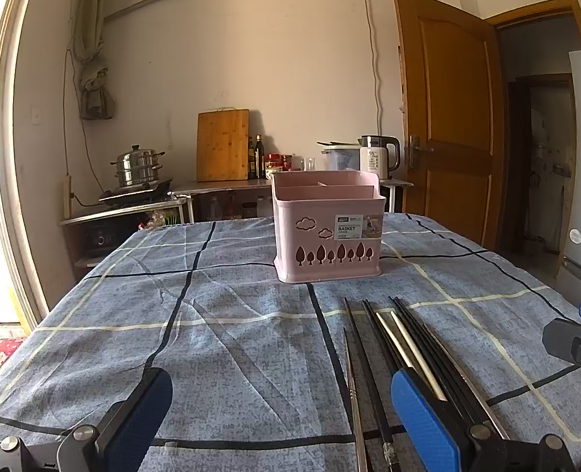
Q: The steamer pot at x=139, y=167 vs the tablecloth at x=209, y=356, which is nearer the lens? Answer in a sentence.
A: Of the steamer pot at x=139, y=167 and the tablecloth at x=209, y=356, the camera is closer to the tablecloth.
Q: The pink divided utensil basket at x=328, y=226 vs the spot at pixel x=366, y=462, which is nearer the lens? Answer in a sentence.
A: Of the pink divided utensil basket at x=328, y=226 and the spot at pixel x=366, y=462, the camera is closer to the spot at pixel x=366, y=462.
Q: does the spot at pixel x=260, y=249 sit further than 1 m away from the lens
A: no
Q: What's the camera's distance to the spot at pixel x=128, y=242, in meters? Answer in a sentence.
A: Seen from the camera, the spot at pixel x=128, y=242 lies at a depth of 0.612 m.
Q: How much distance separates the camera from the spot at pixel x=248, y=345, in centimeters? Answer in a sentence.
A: The distance from the camera to the spot at pixel x=248, y=345 is 25.7 cm.
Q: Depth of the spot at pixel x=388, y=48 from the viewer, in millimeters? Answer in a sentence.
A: In camera coordinates, the spot at pixel x=388, y=48 has a depth of 1658 mm.
